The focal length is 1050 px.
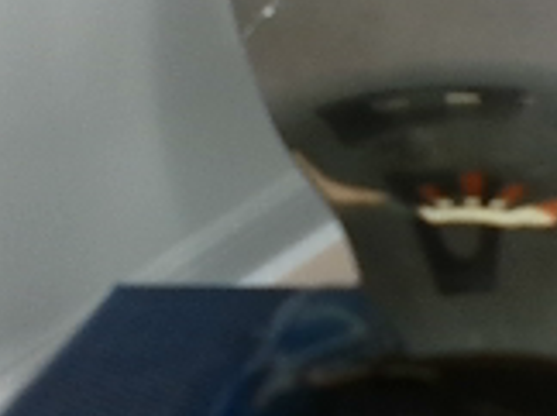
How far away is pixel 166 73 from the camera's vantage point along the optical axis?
0.510 feet

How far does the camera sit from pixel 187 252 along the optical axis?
0.152 metres

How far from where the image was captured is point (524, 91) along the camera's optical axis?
0.103 m

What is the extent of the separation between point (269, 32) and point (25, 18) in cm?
6.5

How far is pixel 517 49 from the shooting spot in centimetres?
10.2

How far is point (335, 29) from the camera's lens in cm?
10.5

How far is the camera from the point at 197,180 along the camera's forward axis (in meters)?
0.153

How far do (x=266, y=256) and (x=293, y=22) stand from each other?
5.3 cm

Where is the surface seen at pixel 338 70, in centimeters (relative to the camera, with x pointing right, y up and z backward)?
(0.6, 1.4, -10.6)

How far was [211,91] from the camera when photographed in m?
0.154

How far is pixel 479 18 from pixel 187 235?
64 millimetres

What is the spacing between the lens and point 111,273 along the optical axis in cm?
15.2

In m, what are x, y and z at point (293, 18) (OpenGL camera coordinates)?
(0.002, 0.019, -0.106)

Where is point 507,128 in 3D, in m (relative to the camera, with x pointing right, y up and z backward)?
(0.023, 0.008, -0.103)

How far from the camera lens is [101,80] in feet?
0.514
